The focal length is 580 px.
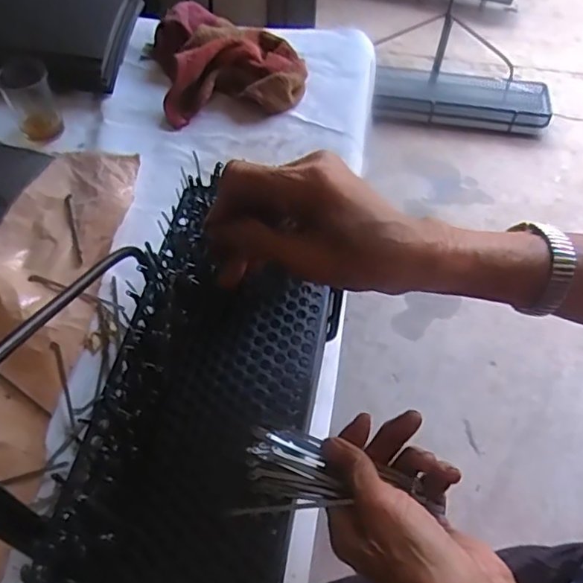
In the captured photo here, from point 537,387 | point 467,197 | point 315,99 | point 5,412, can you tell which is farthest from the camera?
point 467,197

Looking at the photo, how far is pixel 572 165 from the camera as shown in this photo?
1.690 m

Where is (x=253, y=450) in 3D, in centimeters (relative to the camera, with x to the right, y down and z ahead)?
(-2.5, 10.3, 37.1)

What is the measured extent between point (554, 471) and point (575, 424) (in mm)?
106

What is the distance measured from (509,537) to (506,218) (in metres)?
0.838

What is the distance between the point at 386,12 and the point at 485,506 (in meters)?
2.129

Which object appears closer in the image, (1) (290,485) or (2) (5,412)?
(1) (290,485)

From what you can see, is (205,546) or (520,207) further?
(520,207)

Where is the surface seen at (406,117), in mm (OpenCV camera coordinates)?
(326, -496, 1673)

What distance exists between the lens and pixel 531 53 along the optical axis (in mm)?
2190

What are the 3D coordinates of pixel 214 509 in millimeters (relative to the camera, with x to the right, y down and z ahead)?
(-47, 134, 352)

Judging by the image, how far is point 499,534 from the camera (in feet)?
3.431

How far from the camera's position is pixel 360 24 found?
8.332ft

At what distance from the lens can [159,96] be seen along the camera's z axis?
72.6 centimetres

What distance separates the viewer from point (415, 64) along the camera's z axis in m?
2.096

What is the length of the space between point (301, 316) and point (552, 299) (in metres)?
0.172

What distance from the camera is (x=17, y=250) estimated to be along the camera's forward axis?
0.572 m

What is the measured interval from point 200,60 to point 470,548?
0.604 metres

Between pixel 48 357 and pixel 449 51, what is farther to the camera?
pixel 449 51

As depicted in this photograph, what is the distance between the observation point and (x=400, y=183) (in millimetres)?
1554

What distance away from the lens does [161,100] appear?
0.721 metres

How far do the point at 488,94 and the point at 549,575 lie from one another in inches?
64.33

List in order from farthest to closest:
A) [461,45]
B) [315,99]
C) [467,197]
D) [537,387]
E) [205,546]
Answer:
[461,45], [467,197], [537,387], [315,99], [205,546]
